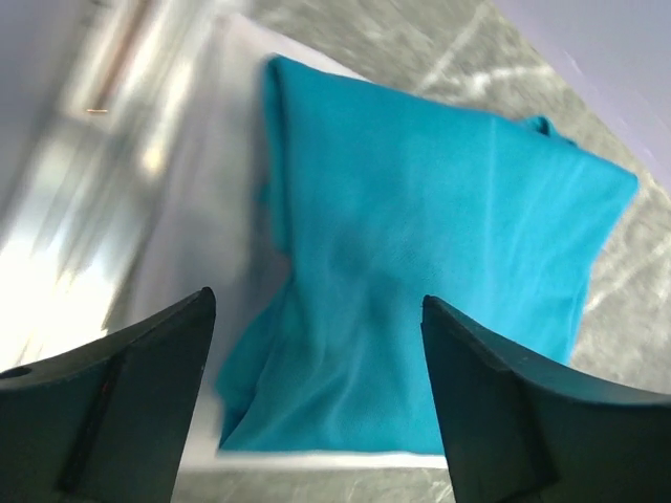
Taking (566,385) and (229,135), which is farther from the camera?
(229,135)

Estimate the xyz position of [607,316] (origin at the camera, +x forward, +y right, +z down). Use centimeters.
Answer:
(36.2, 24.4, 5.6)

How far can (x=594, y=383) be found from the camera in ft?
0.244

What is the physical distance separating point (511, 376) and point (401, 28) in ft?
0.668

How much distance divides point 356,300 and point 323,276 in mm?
19

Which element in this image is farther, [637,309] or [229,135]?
[637,309]

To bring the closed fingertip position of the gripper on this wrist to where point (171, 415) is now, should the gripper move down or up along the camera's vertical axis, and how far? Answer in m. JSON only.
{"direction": "down", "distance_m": 0.026}

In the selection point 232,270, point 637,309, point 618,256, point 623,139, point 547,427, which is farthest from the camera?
point 637,309

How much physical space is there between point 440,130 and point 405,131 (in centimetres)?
1.9

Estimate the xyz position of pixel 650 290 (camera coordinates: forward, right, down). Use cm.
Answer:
(38.4, 30.0, 3.5)

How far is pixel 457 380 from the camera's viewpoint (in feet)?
0.347

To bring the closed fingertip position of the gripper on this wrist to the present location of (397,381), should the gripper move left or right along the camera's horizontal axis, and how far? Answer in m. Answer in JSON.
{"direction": "right", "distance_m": 0.035}

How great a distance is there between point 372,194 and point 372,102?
39mm

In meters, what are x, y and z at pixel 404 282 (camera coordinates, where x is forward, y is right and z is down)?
(0.183, 0.031, 0.013)

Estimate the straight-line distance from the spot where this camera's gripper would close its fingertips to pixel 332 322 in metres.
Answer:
0.029

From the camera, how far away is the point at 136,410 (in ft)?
0.300

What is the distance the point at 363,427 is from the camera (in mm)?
183

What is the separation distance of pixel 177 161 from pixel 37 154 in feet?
0.174

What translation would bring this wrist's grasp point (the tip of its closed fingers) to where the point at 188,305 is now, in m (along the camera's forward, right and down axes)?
(-0.022, -0.039, -0.002)

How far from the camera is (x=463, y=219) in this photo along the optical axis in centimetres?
19.4

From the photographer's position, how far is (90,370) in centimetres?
7.7

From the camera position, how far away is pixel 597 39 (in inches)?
9.49

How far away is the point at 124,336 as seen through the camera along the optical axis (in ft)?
0.327

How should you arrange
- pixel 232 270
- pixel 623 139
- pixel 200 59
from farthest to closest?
pixel 623 139
pixel 232 270
pixel 200 59

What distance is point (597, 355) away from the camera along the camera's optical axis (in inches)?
14.50

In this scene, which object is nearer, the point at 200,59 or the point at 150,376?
the point at 150,376

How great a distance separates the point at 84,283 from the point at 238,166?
8.6cm
